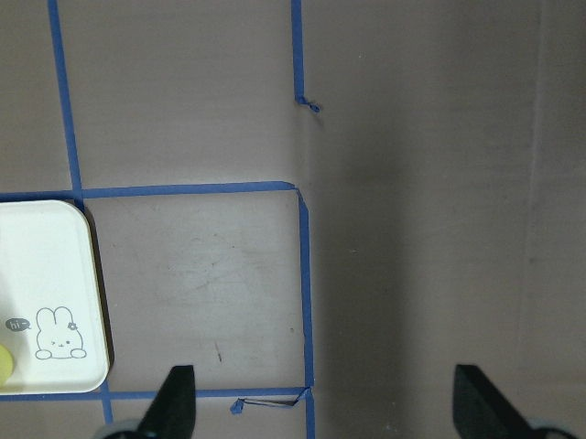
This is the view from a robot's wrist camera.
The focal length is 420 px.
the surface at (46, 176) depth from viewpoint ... 17.7 inches
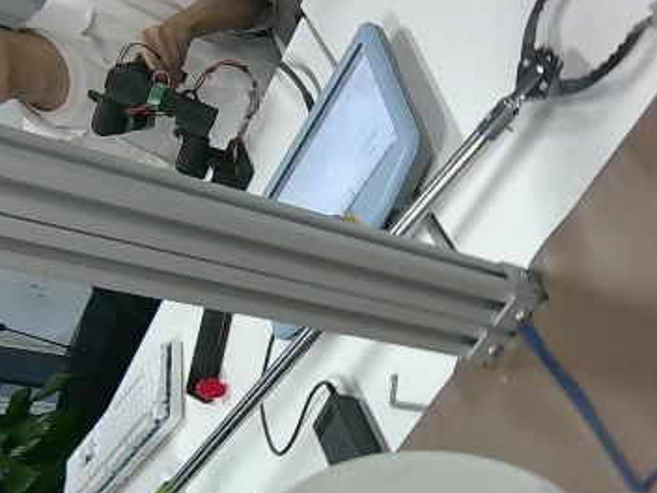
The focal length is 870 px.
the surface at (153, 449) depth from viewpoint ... 49.2 inches
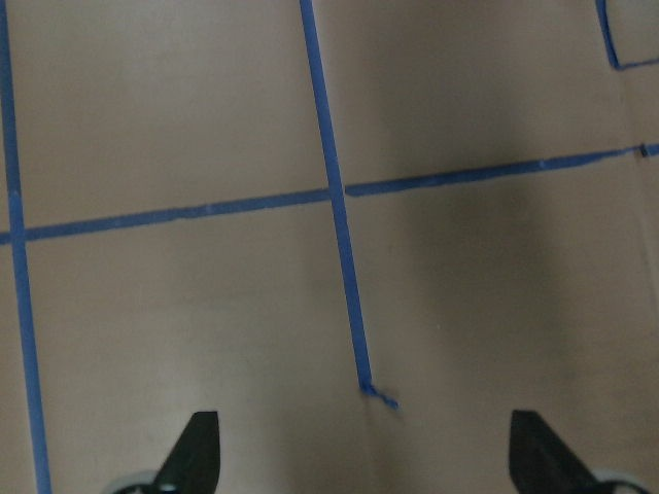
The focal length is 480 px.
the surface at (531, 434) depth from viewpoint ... 5.1 inches
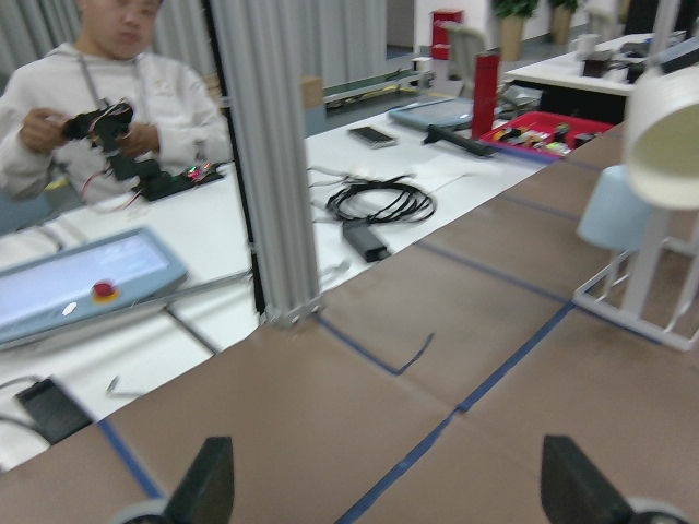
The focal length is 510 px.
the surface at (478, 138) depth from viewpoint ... 52.9 inches
